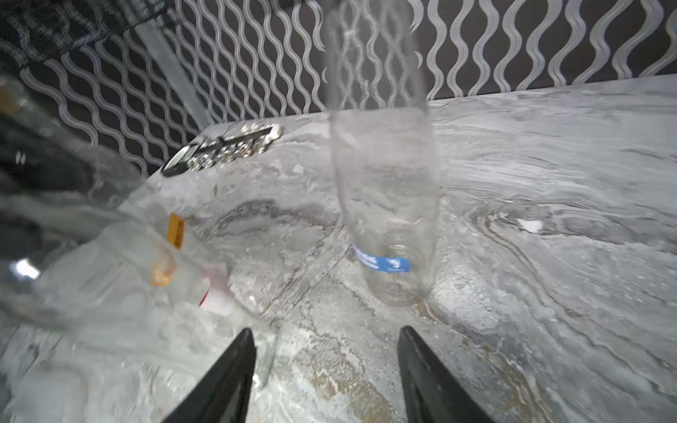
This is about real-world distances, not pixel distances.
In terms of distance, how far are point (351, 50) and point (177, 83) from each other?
34.02 inches

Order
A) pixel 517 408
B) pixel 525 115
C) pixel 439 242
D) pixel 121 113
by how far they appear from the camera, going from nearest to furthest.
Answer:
pixel 517 408 → pixel 439 242 → pixel 525 115 → pixel 121 113

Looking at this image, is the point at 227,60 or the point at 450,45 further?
the point at 227,60

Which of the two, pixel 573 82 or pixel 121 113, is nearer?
pixel 573 82

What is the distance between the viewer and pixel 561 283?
21.8 centimetres

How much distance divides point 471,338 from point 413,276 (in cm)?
7.9

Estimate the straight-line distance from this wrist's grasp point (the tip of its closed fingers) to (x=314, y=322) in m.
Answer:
0.175

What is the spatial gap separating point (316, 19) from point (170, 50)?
48.7 cm

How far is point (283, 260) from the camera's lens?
1.070 ft

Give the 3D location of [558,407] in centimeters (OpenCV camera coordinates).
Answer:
(16.4, 13.3, 16.8)

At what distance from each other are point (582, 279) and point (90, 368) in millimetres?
547

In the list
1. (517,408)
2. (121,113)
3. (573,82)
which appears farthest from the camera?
(121,113)

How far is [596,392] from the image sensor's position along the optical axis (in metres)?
0.168

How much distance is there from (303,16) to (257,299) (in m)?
0.563

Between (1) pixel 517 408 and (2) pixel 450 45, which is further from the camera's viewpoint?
(2) pixel 450 45

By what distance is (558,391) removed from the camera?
17.4cm

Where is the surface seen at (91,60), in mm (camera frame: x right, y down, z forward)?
(-583, -337, 581)

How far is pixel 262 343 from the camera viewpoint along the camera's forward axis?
258 millimetres

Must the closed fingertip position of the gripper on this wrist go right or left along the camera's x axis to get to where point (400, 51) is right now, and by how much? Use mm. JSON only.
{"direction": "right", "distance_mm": 33}

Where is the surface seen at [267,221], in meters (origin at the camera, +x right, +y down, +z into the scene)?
(-0.099, 0.022, 0.389)

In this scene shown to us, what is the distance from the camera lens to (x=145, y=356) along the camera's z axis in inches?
11.13

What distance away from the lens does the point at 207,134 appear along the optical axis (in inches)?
29.54

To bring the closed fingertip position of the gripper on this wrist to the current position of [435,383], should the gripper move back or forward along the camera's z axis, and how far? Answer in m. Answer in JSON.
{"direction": "back", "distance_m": 0.029}

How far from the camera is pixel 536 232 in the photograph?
25.7 cm

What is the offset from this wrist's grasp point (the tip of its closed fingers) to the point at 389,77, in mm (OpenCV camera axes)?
(28, -108, 17)

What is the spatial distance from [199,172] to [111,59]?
1.241ft

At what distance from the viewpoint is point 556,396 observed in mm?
172
